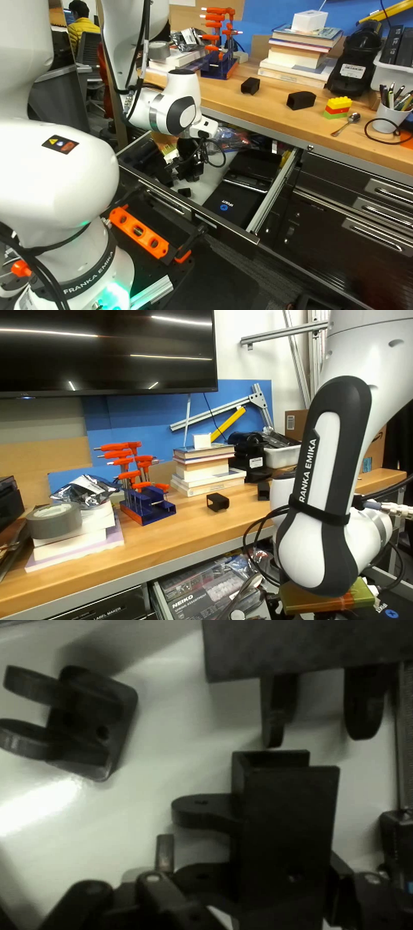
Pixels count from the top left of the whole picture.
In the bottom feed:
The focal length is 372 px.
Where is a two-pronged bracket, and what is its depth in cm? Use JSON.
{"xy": [87, 719], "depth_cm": 14.3}
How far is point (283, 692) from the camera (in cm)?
12.0
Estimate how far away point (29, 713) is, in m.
0.153
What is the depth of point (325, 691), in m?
0.145
